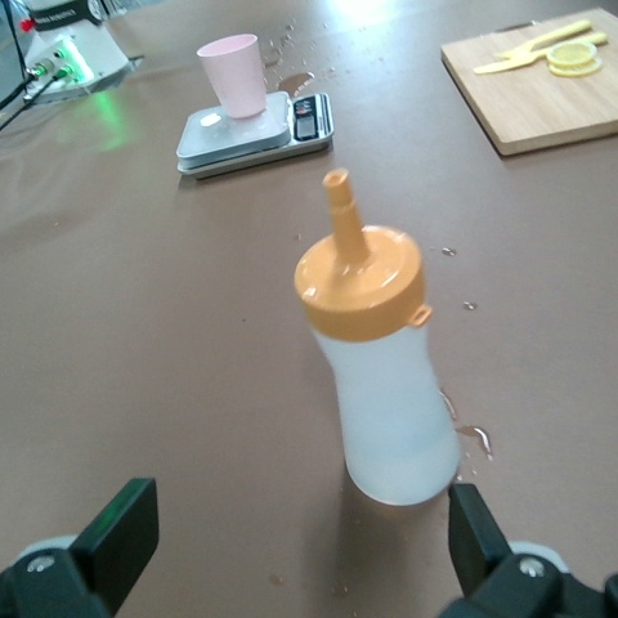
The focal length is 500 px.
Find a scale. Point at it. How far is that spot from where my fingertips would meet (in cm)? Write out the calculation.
Where the fingertips would meet: pixel (307, 492), depth: about 16.4 cm
Scale: pixel (218, 144), depth: about 61.6 cm
Forward = object depth - fingertip depth = 61.6 - 16.4 = 45.2 cm
Right of the fingertips: about -14.1 cm
Down from the fingertips: about -26.6 cm
Distance = sqrt(forward^2 + right^2 + down^2) = sqrt(45.2^2 + (-14.1)^2 + (-26.6)^2) = 54.3 cm
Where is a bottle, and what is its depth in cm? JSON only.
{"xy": [358, 280], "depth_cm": 19.4}
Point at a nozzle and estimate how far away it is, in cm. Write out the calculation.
Position in the image: (346, 225)
Edge pixels: (336, 170), (355, 263)
Size in the image = sqrt((355 - 336)^2 + (263 - 170)^2) = 95 px
True size: about 3.6 cm
Depth = focal length * true size / size in the image = 500 * 3.6 / 95 = 18.9 cm
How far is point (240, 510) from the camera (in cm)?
31.1
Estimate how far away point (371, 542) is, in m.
0.281
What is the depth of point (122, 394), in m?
0.401
